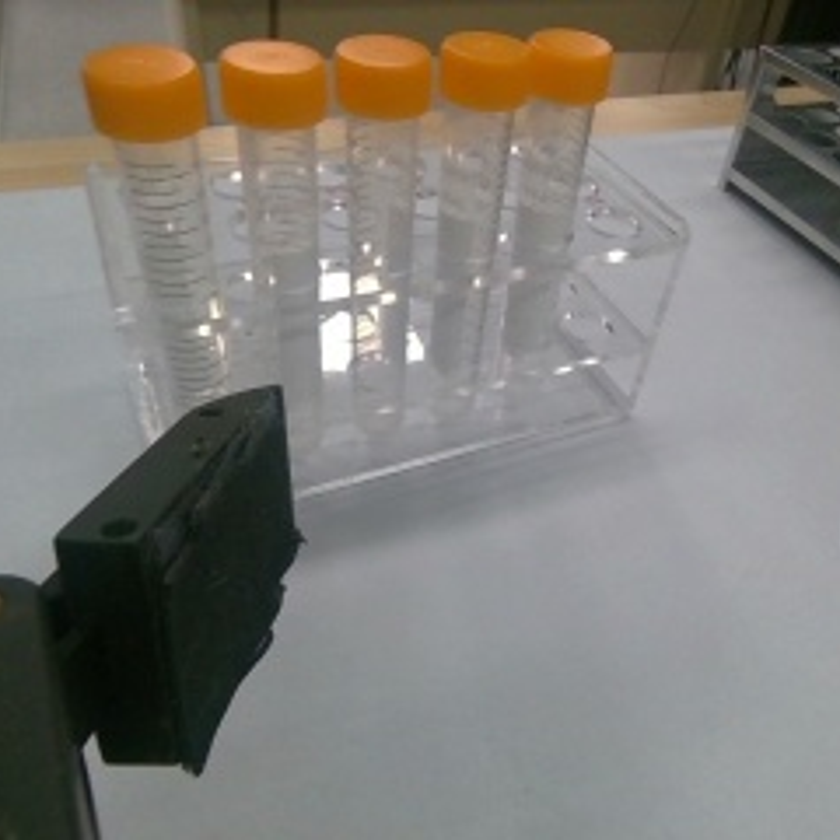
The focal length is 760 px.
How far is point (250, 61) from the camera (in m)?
0.15
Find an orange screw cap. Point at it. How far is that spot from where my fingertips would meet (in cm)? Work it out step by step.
Where the fingertips would meet: pixel (560, 433), depth ≈ 11.2 cm
Orange screw cap: pixel (568, 50), depth ≈ 17.3 cm
Forward = object depth - fingertip depth = 17.3 - 11.2 = 6.1 cm
Right of the fingertips ≈ 0.7 cm
Down from the fingertips ≈ -8.6 cm
Distance = √(forward² + right² + down²) = √(6.1² + 0.7² + (-8.6)²) = 10.6 cm
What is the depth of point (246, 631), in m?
0.08
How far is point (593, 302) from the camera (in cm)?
22.2
